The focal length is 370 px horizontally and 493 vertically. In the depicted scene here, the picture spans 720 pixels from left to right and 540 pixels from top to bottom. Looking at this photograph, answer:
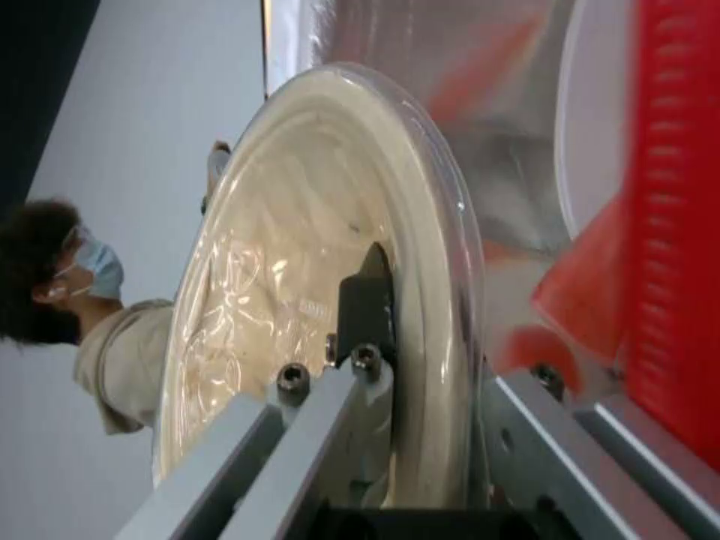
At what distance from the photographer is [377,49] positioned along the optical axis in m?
0.306

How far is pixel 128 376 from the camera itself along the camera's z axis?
0.775 m

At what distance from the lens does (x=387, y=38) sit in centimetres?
30.5

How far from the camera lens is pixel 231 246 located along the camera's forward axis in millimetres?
221

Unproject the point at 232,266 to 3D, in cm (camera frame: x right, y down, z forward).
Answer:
(-7.7, -0.2, 21.9)

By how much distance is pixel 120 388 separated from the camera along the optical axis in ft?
2.550

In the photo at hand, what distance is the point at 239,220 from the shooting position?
8.63 inches

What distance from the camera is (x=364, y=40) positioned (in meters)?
0.303

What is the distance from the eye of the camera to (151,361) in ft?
2.547

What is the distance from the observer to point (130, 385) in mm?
777
